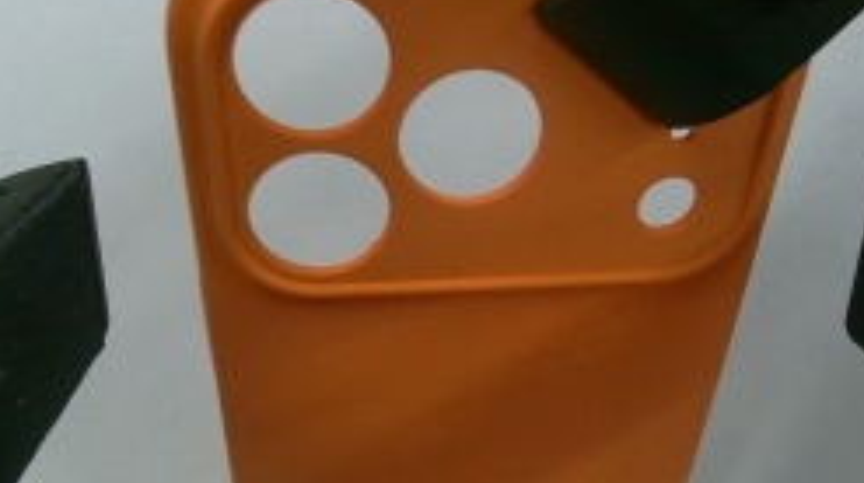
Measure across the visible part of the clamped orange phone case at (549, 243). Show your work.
Physical size ≈ 5.9 cm
Edge pixels: (197, 243), (753, 243)
Apparent size = 753 - 197 = 556 px
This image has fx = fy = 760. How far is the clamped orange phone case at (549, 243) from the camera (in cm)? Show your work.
Depth = focal length × physical size / apparent size = 760 × 5.9 / 556 = 8.1 cm
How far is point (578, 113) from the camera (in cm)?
7.3
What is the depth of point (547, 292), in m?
0.083
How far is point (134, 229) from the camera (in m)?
0.238
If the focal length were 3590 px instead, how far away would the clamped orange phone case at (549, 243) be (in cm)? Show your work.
Depth = focal length × physical size / apparent size = 3590 × 5.9 / 556 = 38.1 cm
